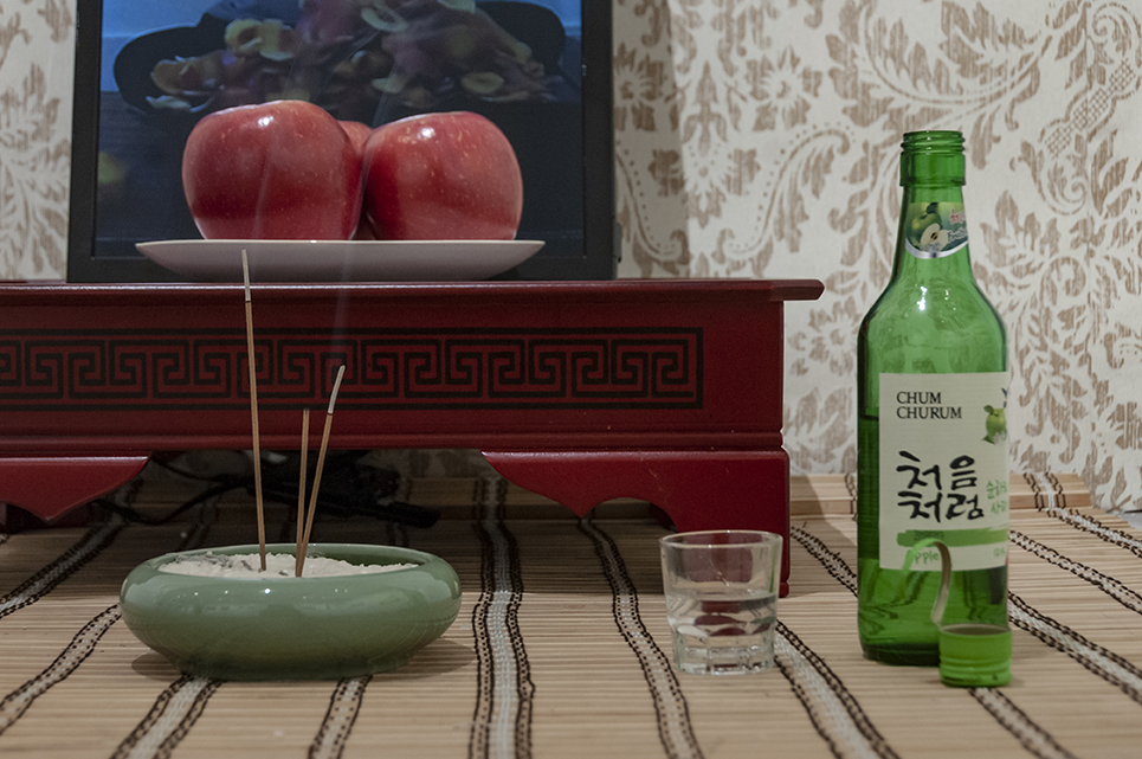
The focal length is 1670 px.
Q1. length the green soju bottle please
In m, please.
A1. Around 0.214 m.

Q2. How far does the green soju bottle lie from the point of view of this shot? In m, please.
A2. Around 0.668 m.

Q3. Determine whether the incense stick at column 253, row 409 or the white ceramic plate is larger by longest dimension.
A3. The white ceramic plate.

